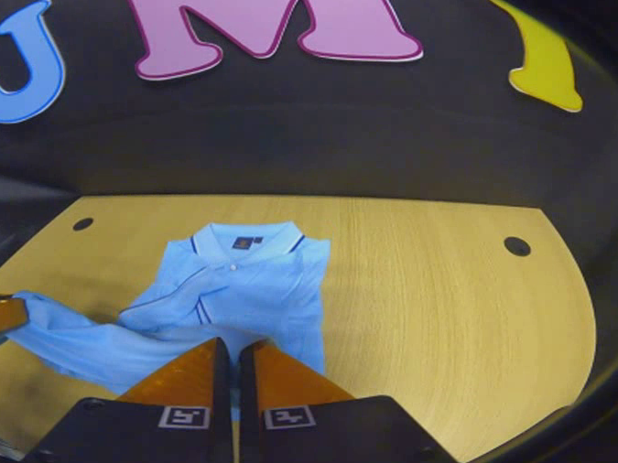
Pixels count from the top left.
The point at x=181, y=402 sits 0.073 m from the camera.
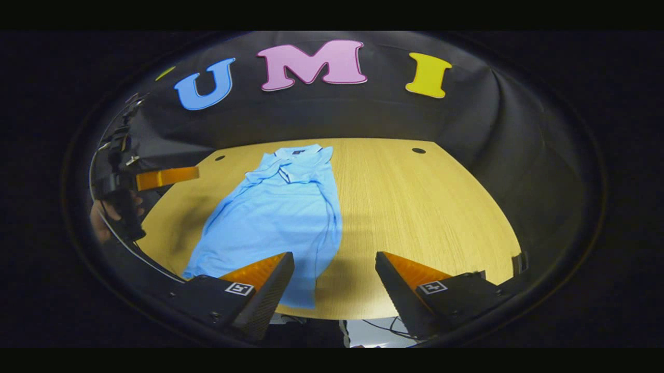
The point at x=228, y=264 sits 0.233 m from the camera.
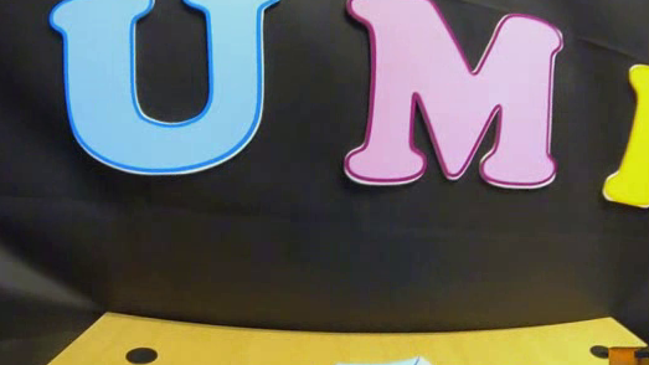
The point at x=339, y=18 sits 0.484 m from the camera.
